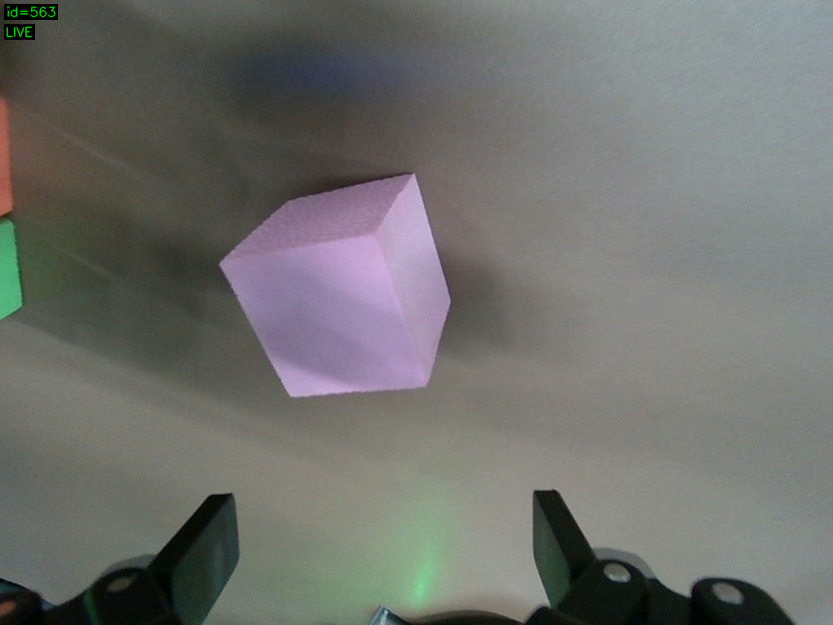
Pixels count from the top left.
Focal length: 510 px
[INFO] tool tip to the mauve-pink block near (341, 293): 2.7 in
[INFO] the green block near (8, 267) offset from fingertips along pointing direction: 4.5 in
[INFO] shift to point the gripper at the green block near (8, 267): left 8.2 in, then up 2.8 in
